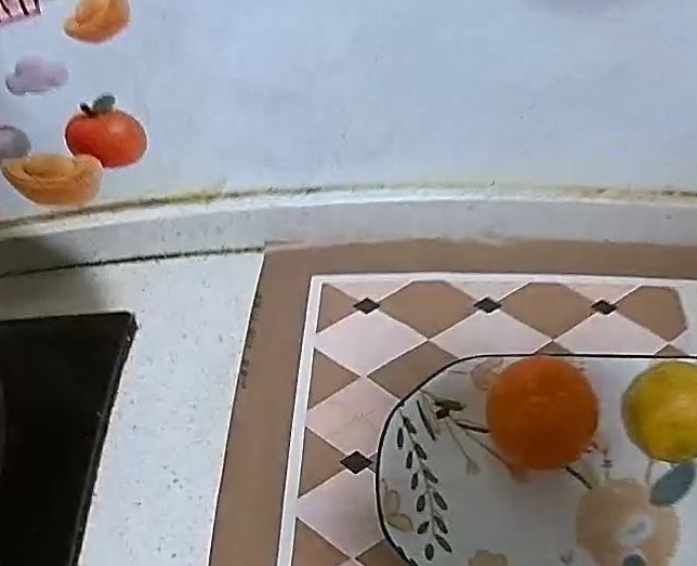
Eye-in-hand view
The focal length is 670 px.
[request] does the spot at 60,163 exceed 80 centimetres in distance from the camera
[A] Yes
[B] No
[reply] B
